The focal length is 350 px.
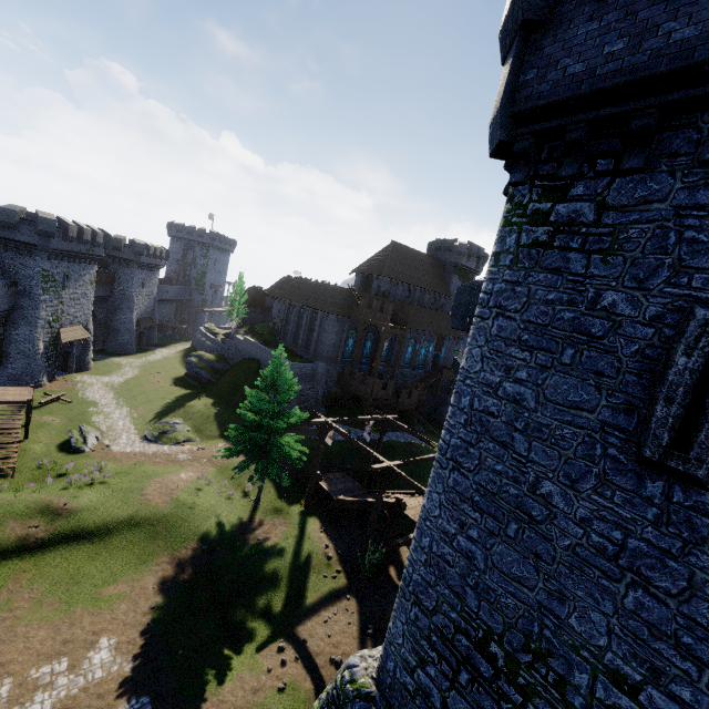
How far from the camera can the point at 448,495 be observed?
826 cm

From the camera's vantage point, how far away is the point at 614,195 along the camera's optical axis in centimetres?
619

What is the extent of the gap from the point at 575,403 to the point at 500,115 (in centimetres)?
596

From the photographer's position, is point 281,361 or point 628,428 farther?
point 281,361

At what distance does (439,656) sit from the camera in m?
8.12

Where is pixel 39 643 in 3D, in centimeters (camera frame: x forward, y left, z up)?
(1388, 1234, -1130)

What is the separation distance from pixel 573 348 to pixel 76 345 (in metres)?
52.1

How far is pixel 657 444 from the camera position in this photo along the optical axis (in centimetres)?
532

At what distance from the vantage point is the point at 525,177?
24.0ft

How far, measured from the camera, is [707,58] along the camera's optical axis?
499 cm

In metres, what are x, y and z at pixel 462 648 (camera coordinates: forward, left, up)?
(7.71, -2.35, -6.39)

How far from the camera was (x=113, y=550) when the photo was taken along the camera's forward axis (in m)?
19.0

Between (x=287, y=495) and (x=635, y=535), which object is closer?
(x=635, y=535)

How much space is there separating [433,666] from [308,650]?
9785 millimetres

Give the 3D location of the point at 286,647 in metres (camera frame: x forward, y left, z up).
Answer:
(15.33, 2.95, -12.67)

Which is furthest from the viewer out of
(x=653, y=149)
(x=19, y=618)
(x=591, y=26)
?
(x=19, y=618)

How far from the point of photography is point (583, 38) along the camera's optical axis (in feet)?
20.7

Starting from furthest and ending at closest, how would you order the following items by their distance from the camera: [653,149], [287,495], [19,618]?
[287,495] > [19,618] > [653,149]

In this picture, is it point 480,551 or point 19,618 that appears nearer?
point 480,551

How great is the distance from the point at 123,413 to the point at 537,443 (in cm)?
3896

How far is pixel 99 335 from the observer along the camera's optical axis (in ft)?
175

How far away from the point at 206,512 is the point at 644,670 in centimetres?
2248

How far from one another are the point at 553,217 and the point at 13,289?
4528 centimetres
